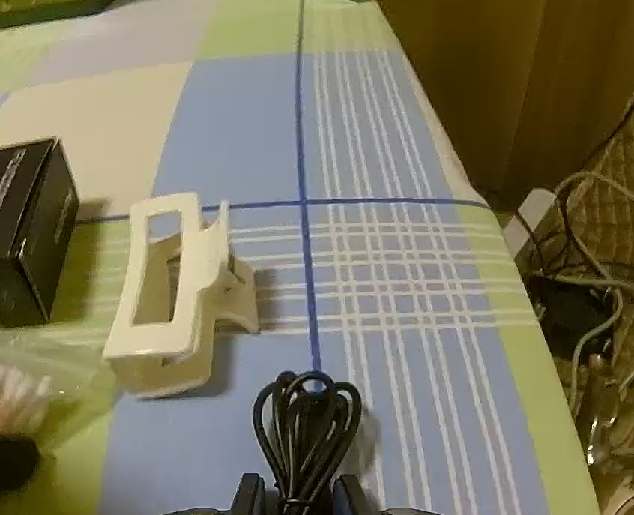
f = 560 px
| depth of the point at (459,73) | 71.3 cm. |
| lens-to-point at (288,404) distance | 15.2 cm. |
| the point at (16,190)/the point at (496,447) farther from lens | The point at (16,190). |
